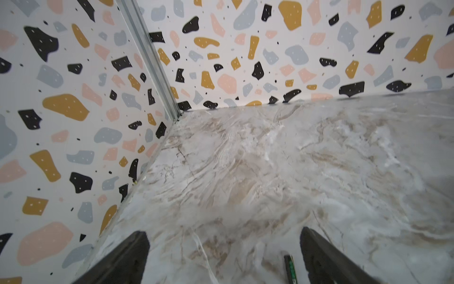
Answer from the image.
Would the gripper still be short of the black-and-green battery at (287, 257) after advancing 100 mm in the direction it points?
No
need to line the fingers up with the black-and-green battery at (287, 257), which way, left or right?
For the black-and-green battery at (287, 257), it's right.
